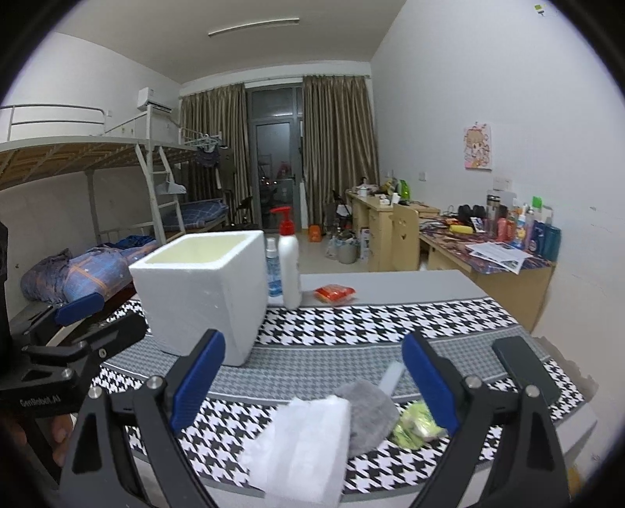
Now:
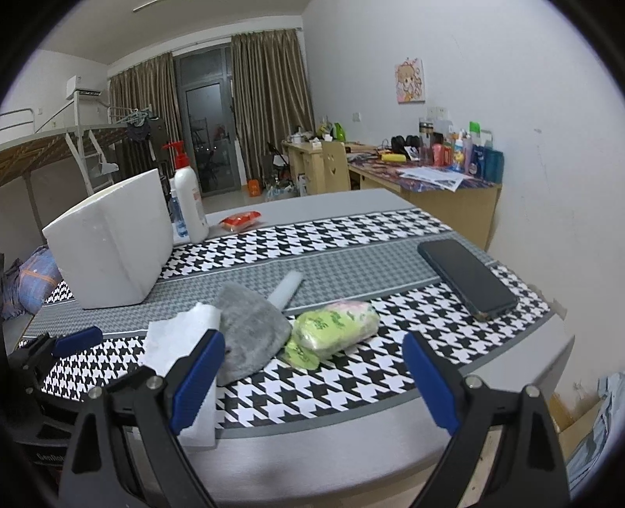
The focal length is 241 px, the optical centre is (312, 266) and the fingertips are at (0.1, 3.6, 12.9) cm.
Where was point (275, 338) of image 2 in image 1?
[388, 424]
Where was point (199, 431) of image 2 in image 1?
[325, 497]
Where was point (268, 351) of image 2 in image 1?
[382, 434]
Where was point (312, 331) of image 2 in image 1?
[424, 424]
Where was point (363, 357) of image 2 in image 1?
[450, 440]
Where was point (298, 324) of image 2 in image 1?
[409, 414]
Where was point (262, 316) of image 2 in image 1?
[382, 407]
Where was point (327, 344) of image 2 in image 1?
[434, 434]
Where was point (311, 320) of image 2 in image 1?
[421, 413]
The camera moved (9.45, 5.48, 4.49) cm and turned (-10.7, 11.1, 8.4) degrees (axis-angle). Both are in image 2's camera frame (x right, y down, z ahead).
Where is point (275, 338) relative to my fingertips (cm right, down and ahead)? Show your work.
In image 1: (388, 424)
Lens distortion: too large to triangulate
Depth by eye ≈ 20.8 cm
Right of the camera ≈ -3.3 cm
Down from the camera ≈ 6.5 cm
Offset = (right, down, depth) - fingertips = (-3.3, 6.5, 20.8) - (0.1, 3.6, 12.9) = (-3.4, 2.9, 7.9) cm
If I closed now, would that point be between the fingertips? no
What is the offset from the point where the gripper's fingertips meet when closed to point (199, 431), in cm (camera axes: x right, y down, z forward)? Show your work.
In image 1: (325, 497)
Lens distortion: too large to triangulate
Depth by eye ≈ 13.4 cm
Right of the camera ≈ -8.5 cm
Down from the camera ≈ 12.4 cm
Offset = (right, down, depth) - fingertips = (-8.5, 12.4, 13.4) - (0.1, 3.6, 12.9) = (-8.6, 8.8, 0.5) cm
If I closed now, would that point be between the fingertips? no
